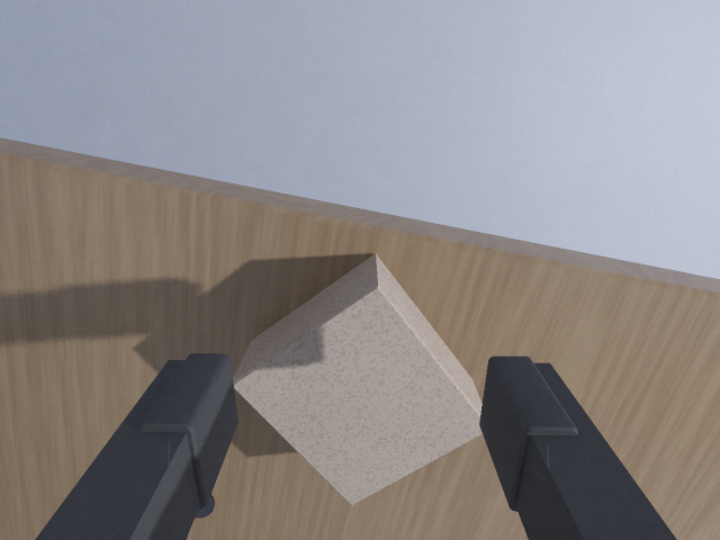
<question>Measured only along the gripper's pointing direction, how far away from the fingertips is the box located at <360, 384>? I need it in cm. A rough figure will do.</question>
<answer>~4 cm.</answer>
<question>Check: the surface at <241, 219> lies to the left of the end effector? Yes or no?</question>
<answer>Yes.</answer>
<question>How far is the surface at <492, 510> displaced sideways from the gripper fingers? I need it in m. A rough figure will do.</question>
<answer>0.07 m to the right.</answer>
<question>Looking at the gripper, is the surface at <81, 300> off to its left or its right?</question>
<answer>Left.</answer>
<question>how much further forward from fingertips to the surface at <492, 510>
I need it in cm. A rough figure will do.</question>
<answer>~6 cm.</answer>
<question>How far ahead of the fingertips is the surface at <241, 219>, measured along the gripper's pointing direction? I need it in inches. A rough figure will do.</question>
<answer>~3 in.</answer>
